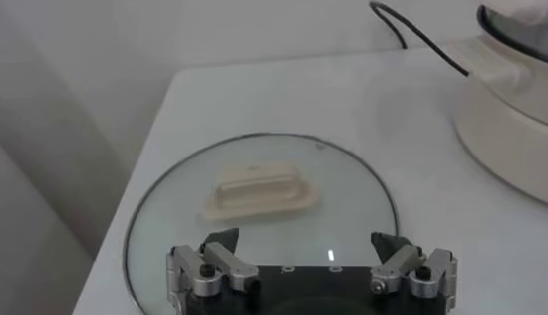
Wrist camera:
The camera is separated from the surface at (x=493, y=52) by 12.5 inches.
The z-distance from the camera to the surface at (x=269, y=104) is 20.5 inches.
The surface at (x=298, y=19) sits 23.4 inches from the camera.
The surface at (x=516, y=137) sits 12.7 inches from the camera.
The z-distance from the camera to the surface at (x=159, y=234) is 13.3 inches.
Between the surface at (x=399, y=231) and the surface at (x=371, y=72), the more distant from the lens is the surface at (x=371, y=72).
